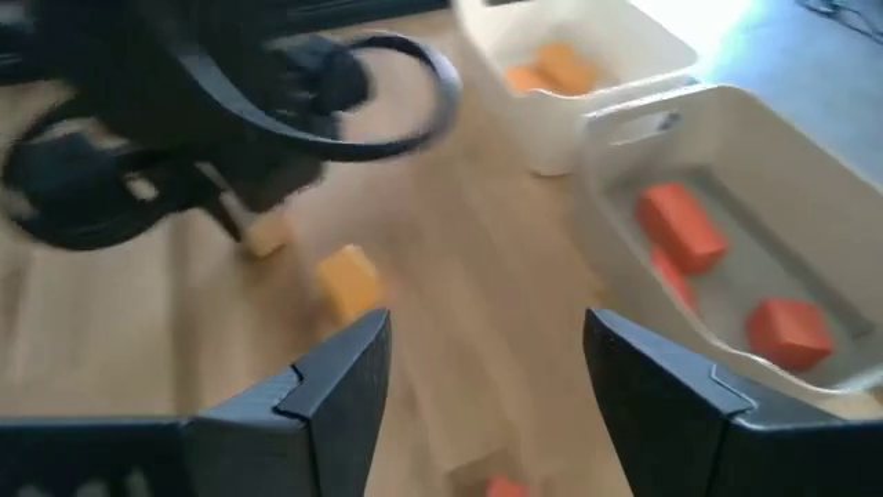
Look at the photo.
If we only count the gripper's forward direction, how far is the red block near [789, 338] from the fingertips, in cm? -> Around 12.1 centimeters to go.
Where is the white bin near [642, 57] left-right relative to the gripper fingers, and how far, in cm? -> 16.2 centimeters to the right, approximately.
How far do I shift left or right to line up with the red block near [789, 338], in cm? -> Roughly 18.0 centimeters to the right for the red block near [789, 338].
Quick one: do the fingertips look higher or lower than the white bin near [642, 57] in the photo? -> The fingertips are lower in the photo.
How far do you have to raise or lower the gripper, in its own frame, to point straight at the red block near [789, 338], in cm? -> The TCP, moving up or down in the tool frame to center on the red block near [789, 338], needs to go 7.9 centimeters down.
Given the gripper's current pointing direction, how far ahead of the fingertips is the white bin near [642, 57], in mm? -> Something like 341 millimeters.
